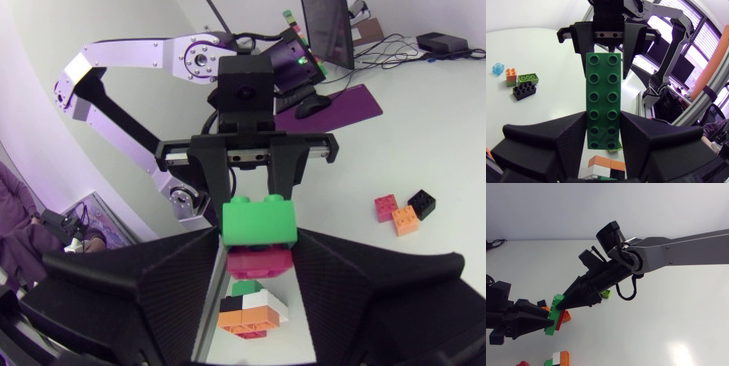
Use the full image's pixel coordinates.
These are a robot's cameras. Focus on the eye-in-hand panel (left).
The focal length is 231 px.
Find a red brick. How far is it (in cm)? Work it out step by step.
Location: (259, 264)
Opposite edges: (225, 263), (292, 261)
Apparent size = √((292 - 225)² + (263 - 261)²) = 67 px
Real size ≈ 3.1 cm
Depth = focal length · real size / apparent size = 231 · 3.1 / 67 = 10.7 cm
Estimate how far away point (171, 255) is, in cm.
7.5
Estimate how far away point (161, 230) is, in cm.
130.0
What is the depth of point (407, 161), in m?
0.34
